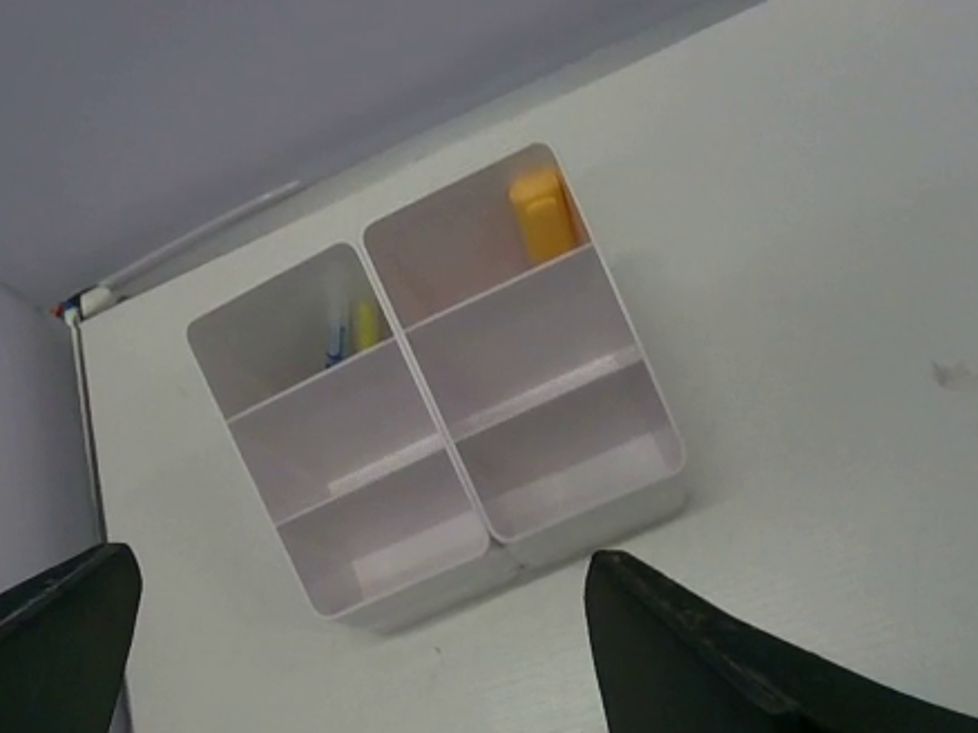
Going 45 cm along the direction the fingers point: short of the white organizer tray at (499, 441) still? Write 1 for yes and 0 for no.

0

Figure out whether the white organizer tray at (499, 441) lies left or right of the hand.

Right, that's it.

